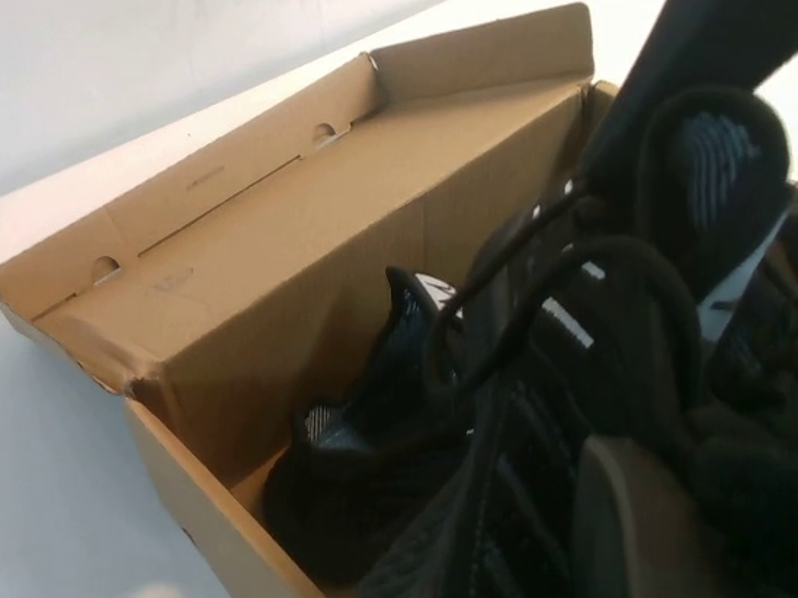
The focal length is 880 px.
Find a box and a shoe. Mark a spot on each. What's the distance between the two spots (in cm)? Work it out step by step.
Box: pixel (218, 296), depth: about 44.3 cm
Shoe: pixel (369, 456), depth: about 39.9 cm
Gap in the image plane: about 10.5 cm
Depth gap = 44.3 - 39.9 = 4.4 cm
Distance = sqrt(gap in the image plane^2 + depth gap^2) = sqrt(10.5^2 + 4.4^2) = 11.4 cm
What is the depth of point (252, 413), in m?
0.463
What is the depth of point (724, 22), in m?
0.176
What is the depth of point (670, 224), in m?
0.171
